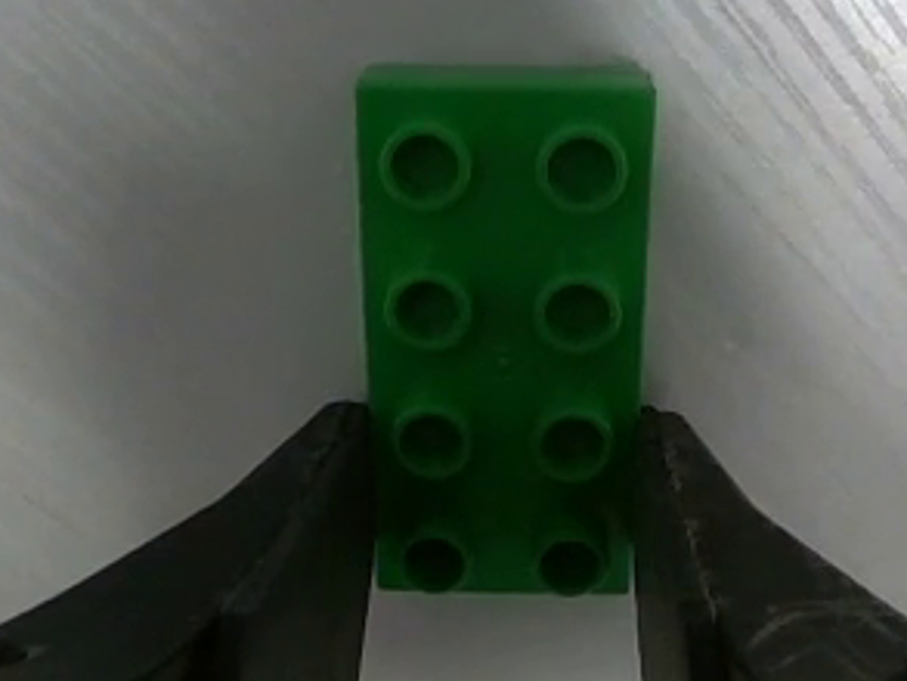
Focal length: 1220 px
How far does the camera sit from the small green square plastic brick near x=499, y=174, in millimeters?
Roughly 128 mm.

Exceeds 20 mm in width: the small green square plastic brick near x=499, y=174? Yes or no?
Yes.

